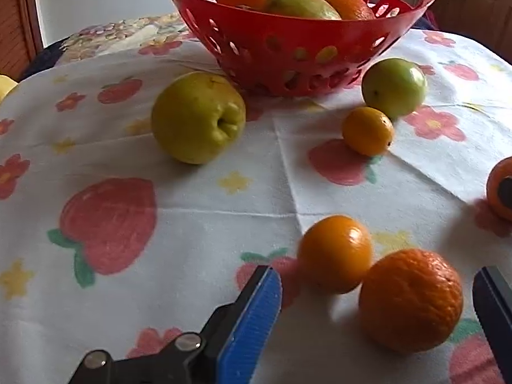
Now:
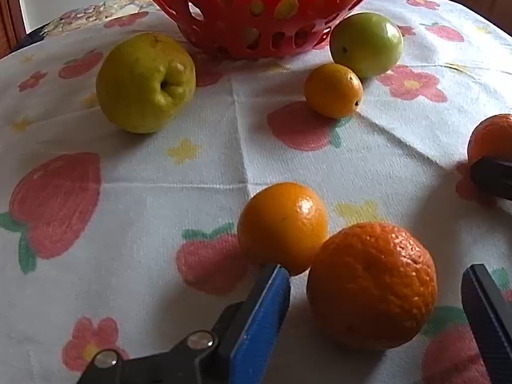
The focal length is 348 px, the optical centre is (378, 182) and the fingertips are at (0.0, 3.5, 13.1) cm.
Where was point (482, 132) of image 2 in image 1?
[499, 171]
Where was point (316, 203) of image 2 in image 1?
[363, 233]
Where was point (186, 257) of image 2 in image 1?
[246, 276]
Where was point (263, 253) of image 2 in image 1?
[321, 273]
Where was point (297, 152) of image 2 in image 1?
[338, 187]
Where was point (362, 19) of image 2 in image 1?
[391, 65]
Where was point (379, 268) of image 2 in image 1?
[421, 285]
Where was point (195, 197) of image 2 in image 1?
[250, 224]
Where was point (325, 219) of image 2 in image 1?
[370, 246]
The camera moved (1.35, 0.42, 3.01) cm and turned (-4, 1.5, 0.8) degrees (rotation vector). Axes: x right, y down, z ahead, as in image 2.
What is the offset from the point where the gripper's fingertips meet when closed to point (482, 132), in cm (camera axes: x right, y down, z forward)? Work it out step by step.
In image 1: (499, 171)
Lens distortion: too large to triangulate
Depth by eye ≈ 18.7 cm
Right of the camera ≈ 5.8 cm
Down from the camera ≈ -2.8 cm
Offset = (right, down, depth) - fingertips = (5.8, -2.8, 18.7) - (0.0, 3.5, 13.1) = (5.8, -6.3, 5.6) cm
If I closed now, would that point be between the fingertips? no
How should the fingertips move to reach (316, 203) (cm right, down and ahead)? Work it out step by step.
In image 1: (363, 233)
Lens distortion: small
With the camera's turn undone = (363, 233) rotated by (4, -1.5, -0.8) degrees = (355, 209)
Disparity in x = 355 - 316 = 39 px
Pixels from centre = 355 - 378 = -23 px
Depth = (focal length × move right - pixels from centre × move ahead) / disparity = (348 × 1.35 - (-23) × 3.01) / 39 = (469.8 - (-69.23)) / 39 = 539.03 / 39 = 13.8 cm
Right of the camera = (x - centre x) × depth / focal length = (316 - 378) × 13.8 / 348 = -2.5 cm
Down from the camera = (y - centre y) × depth / focal length = (203 - 182) × 13.8 / 348 = 0.8 cm
Offset = (right, down, depth) - fingertips = (-2.5, 0.8, 13.8) - (0.0, 3.5, 13.1) = (-2.5, -2.7, 0.7) cm
If I closed now, would that point be between the fingertips? no
